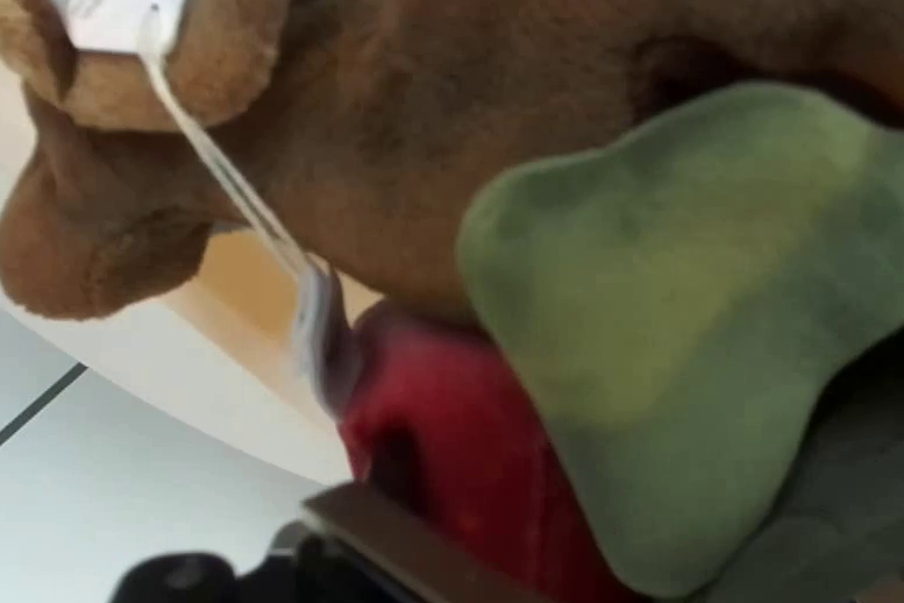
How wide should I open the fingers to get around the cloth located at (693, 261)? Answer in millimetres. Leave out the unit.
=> 47
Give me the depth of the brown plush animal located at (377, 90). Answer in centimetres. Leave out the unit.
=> 12
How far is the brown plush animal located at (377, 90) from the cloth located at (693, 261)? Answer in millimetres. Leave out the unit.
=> 53
